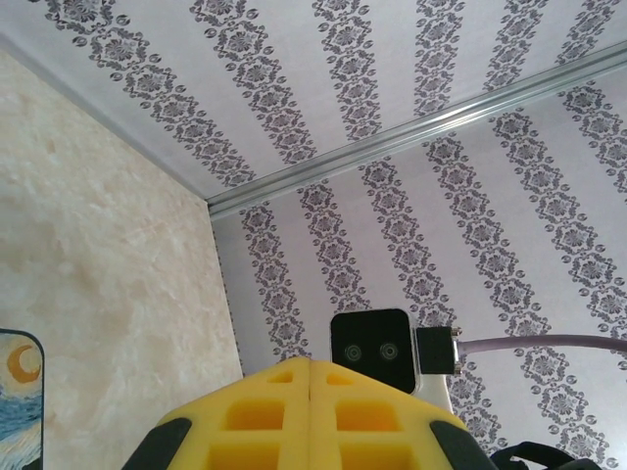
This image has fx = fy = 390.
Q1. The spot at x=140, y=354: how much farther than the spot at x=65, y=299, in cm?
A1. Approximately 7.3 centimeters

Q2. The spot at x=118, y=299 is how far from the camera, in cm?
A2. Approximately 40.8 centimeters

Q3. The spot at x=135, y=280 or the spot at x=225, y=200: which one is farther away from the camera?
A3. The spot at x=225, y=200

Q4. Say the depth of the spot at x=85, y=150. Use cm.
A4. Approximately 44.0 centimeters

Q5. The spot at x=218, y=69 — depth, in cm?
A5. Approximately 52.1 centimeters

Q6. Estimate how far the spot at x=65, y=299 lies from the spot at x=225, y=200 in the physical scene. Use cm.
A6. Approximately 49.7 centimeters

